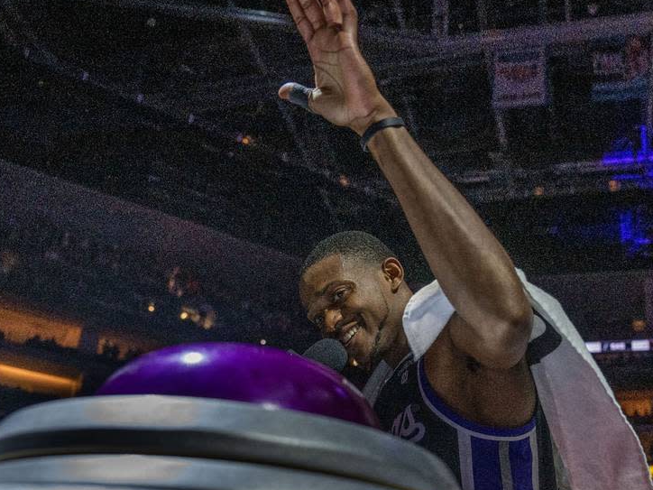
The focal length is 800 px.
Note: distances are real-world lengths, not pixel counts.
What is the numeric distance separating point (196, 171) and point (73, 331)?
10.8 metres

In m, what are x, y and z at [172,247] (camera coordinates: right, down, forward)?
(-4.56, 0.08, 23.66)

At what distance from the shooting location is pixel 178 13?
10504 mm

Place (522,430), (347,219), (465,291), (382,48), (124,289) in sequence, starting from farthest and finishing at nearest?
(124,289) → (347,219) → (382,48) → (522,430) → (465,291)

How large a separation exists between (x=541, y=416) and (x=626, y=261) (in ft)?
59.3

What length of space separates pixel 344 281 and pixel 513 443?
2.07ft

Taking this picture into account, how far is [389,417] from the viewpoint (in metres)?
1.66

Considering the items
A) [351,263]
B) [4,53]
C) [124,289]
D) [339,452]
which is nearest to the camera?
[339,452]

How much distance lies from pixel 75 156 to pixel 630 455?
1753 cm

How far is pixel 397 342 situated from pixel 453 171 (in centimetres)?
1174

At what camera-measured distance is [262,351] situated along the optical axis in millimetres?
704

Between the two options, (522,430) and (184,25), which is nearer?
(522,430)

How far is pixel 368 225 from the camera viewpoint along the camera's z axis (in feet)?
48.7

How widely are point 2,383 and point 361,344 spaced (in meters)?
22.4

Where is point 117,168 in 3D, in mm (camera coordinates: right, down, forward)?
(-4507, -1652, 17260)

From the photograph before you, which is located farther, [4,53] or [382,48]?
[4,53]

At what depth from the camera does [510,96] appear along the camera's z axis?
1056cm

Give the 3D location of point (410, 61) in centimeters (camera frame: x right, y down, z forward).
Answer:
(113, -245, 1071)

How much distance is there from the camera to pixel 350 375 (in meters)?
2.00

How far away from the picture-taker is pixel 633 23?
10067 mm

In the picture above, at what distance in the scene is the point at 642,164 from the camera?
13.1m

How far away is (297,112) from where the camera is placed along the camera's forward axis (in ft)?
40.4

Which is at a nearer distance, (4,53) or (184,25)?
(184,25)
